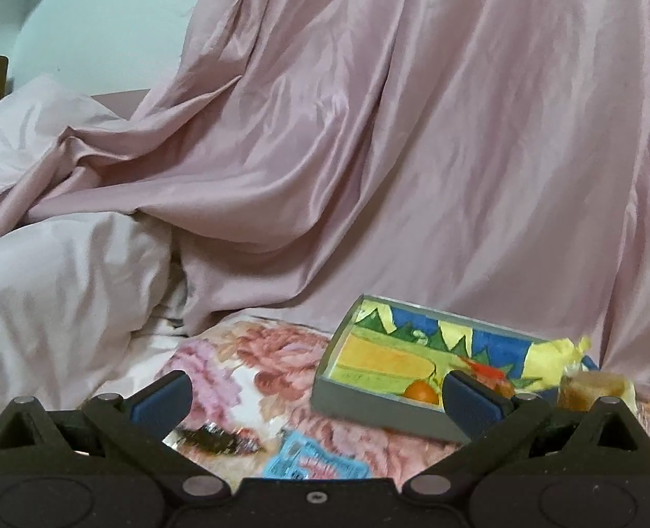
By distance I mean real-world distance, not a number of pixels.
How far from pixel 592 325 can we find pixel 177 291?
0.761 m

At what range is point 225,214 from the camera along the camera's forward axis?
1.444 feet

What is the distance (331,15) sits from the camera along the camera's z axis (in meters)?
0.547

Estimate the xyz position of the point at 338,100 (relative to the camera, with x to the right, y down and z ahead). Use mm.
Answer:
(21, -250, 555)

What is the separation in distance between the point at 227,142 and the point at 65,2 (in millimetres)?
907

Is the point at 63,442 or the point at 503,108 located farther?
the point at 503,108

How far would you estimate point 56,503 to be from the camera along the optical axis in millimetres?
42

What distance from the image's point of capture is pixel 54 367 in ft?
0.918

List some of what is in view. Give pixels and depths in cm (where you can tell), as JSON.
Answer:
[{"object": "orange ball", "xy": [419, 391], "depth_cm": 33.4}, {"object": "dark wrapper", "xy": [214, 437], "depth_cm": 33.3}, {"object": "blue packet", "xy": [313, 460], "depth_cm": 32.9}, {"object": "grey box", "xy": [367, 403], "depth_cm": 31.9}, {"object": "large pink satin sheet", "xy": [416, 131]}, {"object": "flowered bedspread", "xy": [261, 364], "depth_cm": 39.3}]

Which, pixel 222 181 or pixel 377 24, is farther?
pixel 377 24

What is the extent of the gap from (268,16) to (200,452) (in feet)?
1.923

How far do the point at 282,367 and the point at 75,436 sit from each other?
33.0 cm

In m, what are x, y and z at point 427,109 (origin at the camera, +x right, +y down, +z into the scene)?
(0.178, -0.267, 0.618)

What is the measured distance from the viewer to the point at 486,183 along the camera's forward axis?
1.940 feet

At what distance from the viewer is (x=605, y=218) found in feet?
1.841

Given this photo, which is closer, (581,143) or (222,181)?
(222,181)

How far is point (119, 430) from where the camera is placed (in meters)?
0.073

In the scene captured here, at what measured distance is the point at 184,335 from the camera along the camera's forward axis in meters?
0.499
